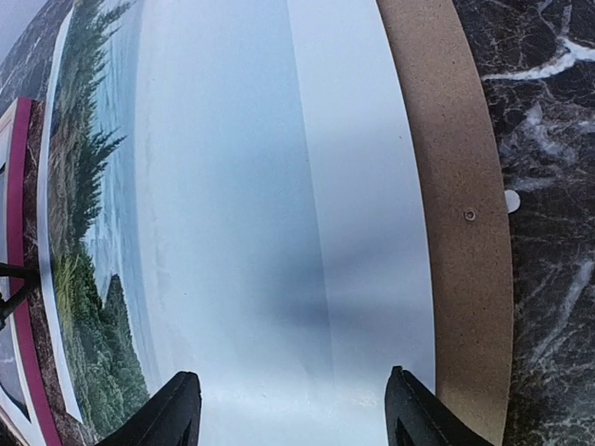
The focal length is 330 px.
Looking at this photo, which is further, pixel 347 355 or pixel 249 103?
pixel 249 103

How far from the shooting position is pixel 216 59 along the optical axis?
0.14 m

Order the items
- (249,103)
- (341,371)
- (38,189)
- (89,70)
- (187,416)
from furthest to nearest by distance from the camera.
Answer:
1. (38,189)
2. (89,70)
3. (249,103)
4. (341,371)
5. (187,416)

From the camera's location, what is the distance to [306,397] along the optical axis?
0.389 feet

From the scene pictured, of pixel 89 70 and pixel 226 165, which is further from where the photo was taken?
pixel 89 70

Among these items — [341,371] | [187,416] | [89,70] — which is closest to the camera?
[187,416]

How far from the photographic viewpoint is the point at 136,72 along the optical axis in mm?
170

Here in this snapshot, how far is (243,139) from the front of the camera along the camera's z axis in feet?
0.44

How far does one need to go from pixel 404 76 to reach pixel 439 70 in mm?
14

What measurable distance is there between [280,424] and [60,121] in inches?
10.82

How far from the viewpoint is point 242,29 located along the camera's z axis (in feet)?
0.45

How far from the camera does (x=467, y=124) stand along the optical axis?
10.0 cm

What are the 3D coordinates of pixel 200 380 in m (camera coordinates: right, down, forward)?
(-0.048, 0.078, 0.143)

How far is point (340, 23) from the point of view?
0.390 feet

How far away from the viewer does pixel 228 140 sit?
13.9cm

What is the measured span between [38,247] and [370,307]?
11.01 inches

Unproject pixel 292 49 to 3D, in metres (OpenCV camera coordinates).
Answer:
(-0.002, -0.075, 0.127)

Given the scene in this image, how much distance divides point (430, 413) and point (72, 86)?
30.6cm

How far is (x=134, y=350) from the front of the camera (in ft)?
0.54

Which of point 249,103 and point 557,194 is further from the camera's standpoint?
point 249,103

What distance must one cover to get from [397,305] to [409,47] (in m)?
0.10

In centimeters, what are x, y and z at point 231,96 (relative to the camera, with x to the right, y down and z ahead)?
(-3.0, -5.8, 13.9)

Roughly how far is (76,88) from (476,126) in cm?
27.2
